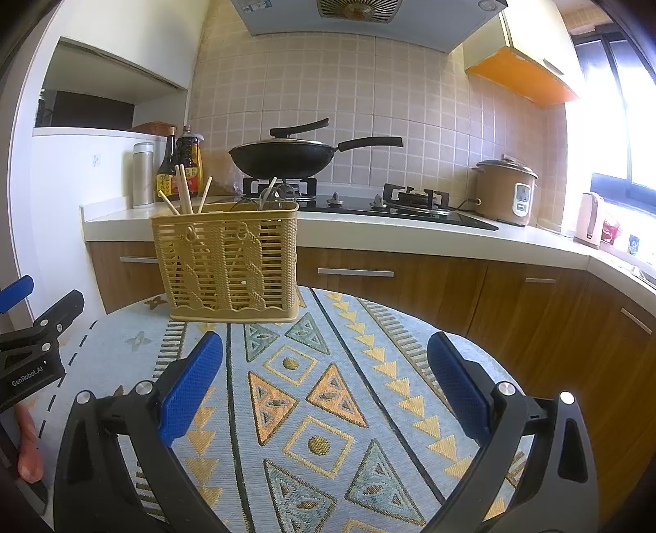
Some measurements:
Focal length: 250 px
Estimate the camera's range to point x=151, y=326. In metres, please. 0.275m.
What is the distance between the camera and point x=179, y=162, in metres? 0.752m.
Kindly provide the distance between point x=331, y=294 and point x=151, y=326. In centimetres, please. 27.3cm.
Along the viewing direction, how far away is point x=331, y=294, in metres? 0.390m.
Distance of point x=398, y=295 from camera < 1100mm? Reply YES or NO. YES.
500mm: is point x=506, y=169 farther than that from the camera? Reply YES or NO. YES.
